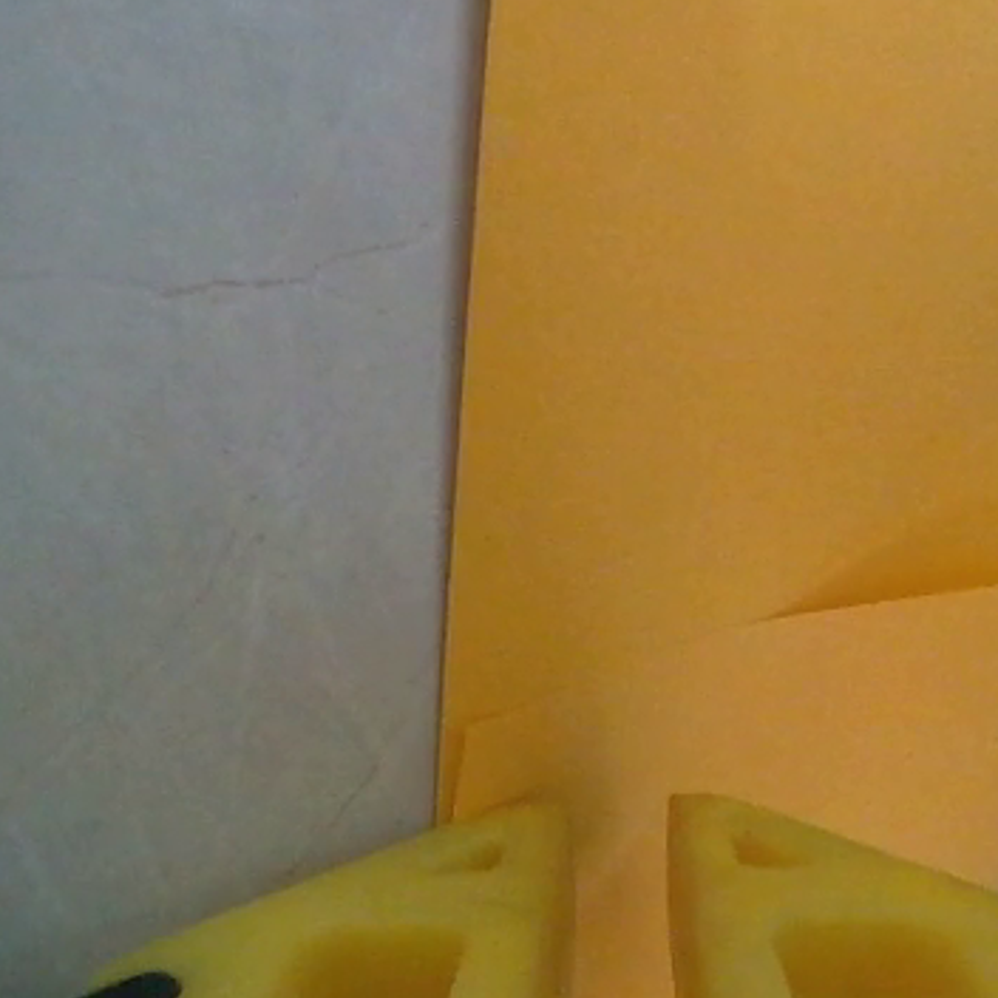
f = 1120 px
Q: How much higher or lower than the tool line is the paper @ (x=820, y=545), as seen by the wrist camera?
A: 13 millimeters up
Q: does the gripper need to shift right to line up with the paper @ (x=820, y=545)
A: Yes
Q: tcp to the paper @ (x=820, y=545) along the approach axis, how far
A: 28 millimeters
